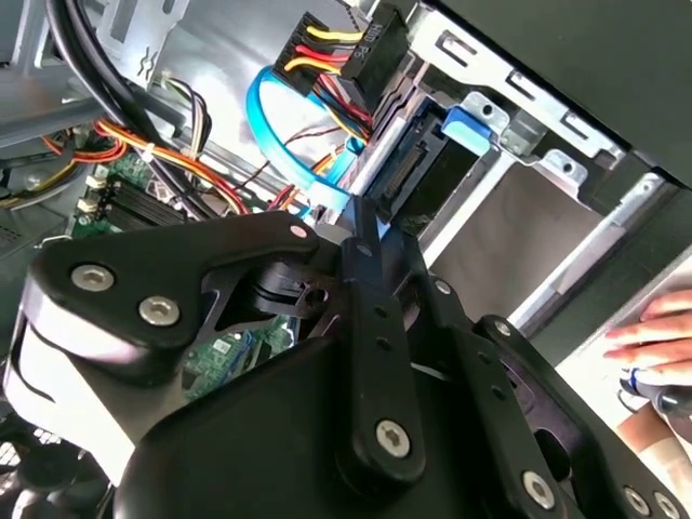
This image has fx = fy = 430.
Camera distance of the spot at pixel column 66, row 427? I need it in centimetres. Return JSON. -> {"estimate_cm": 7.3}
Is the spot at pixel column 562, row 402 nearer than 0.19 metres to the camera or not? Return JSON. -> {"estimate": true}
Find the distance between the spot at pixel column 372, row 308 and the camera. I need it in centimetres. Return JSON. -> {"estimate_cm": 9.2}
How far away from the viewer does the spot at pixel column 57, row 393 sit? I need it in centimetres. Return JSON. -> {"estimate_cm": 7.2}
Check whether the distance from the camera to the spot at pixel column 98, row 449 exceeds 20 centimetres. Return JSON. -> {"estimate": false}
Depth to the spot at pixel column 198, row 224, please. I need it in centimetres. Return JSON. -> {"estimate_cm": 9.5}
